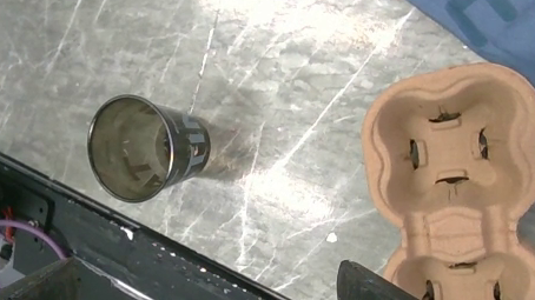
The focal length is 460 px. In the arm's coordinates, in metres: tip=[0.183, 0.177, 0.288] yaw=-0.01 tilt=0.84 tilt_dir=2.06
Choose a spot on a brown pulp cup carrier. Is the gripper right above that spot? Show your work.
Brown pulp cup carrier: at (453, 135)
Where the gripper would land: (373, 188)
Gap right in the image ~ 0.060 m
Gap up in the image ~ 0.044 m
Image right, in the arm's axes = (cos(yaw), sin(yaw)) = (cos(-0.01), sin(-0.01)) = (1.000, -0.010)
Image up, in the arm's axes = (-sin(yaw), cos(yaw)) = (0.010, 1.000)
Move = gap right * image right + gap up * image up = 0.060 * (1.000, -0.010) + 0.044 * (0.010, 1.000) = (0.060, 0.043) m
Target = tip + move = (0.183, 0.177) + (0.060, 0.043) = (0.243, 0.220) m
Distance to move = sqrt(0.060**2 + 0.043**2) = 0.074 m
Lined up (within 0.02 m)? 0.074 >= 0.02, so no
